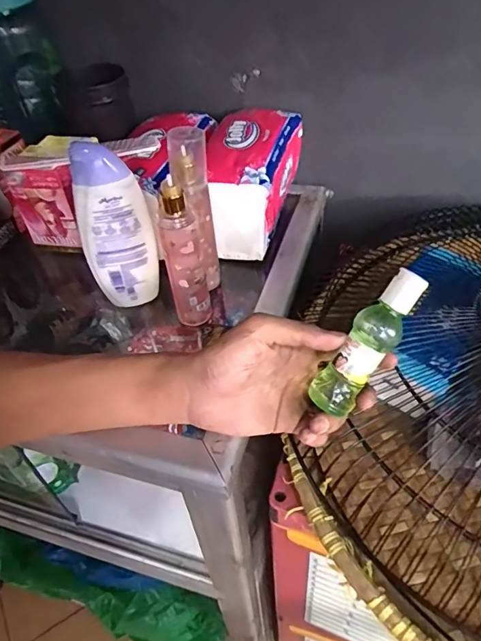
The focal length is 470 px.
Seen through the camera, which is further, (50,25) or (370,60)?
(50,25)

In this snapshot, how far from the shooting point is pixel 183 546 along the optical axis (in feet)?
2.048

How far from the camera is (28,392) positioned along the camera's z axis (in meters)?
0.363

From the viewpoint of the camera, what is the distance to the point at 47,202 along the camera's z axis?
547 millimetres

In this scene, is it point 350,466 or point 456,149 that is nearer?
point 350,466

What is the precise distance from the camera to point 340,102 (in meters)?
0.564

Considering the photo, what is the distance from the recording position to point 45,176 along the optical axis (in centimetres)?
52.6

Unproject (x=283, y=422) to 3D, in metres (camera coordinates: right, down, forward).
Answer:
(0.035, 0.083, 0.385)

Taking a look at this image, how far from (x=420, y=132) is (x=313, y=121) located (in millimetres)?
131

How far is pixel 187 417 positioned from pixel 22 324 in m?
0.407

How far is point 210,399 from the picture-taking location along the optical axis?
0.356m

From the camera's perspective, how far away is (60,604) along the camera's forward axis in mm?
1080

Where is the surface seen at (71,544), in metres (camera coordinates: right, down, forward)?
(-0.231, 0.306, 0.647)

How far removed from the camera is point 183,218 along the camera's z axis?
1.300ft

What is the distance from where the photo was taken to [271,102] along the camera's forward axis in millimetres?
605

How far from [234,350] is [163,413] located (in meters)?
0.080

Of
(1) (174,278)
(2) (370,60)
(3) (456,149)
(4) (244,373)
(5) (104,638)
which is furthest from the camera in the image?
(5) (104,638)

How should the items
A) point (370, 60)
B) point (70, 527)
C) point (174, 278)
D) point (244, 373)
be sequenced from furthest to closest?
point (70, 527) → point (370, 60) → point (174, 278) → point (244, 373)

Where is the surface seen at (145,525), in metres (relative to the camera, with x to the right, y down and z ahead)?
(-0.130, 0.280, 0.648)

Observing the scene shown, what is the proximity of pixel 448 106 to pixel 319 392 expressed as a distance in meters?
0.398

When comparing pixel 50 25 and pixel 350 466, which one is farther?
pixel 50 25

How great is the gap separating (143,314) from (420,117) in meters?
0.506

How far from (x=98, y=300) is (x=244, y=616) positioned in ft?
1.708
